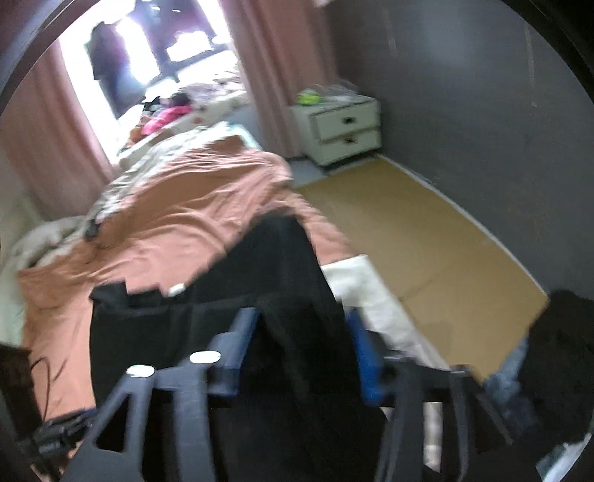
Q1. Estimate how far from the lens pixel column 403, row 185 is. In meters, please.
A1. 1.090

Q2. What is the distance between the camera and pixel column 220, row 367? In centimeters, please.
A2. 7.3

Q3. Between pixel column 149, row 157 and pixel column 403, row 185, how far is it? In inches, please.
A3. 55.4

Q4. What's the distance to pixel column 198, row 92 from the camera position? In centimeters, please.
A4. 114.1

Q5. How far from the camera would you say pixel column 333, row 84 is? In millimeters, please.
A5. 1113

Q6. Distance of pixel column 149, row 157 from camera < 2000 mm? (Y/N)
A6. Y

